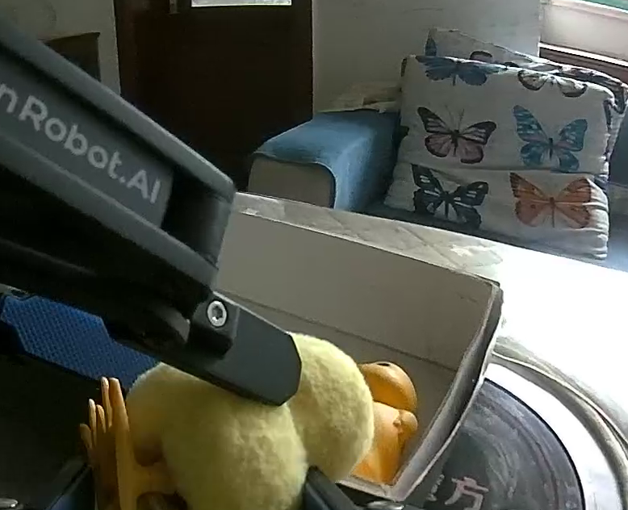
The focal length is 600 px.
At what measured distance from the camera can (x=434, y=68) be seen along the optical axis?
1.590m

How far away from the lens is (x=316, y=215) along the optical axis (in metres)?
0.616

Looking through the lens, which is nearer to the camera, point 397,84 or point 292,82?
point 397,84

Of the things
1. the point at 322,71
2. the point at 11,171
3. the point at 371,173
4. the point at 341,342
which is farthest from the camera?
the point at 322,71

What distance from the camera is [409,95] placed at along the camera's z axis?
1625mm

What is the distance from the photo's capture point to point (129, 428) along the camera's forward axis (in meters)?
0.118

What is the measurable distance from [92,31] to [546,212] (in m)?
1.901

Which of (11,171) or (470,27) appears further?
(470,27)

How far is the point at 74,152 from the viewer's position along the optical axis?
0.072m

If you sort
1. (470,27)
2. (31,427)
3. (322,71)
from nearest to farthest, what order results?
1. (31,427)
2. (470,27)
3. (322,71)

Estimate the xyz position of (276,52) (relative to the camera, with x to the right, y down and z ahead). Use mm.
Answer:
(-119, -786, 2232)

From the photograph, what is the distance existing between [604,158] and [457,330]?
1.347 m

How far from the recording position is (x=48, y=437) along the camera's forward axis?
10.96 inches

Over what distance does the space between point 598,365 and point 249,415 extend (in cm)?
34.7

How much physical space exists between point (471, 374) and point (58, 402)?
7.44 inches

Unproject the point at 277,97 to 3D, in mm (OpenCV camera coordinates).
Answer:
(-127, -618, 2297)

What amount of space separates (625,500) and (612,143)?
149.6cm

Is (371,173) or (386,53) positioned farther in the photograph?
(386,53)

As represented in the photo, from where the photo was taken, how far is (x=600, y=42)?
6.856ft

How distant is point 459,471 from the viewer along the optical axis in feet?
0.969

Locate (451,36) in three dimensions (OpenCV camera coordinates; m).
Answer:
(0.424, -0.642, 1.662)

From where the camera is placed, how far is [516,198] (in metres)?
1.482
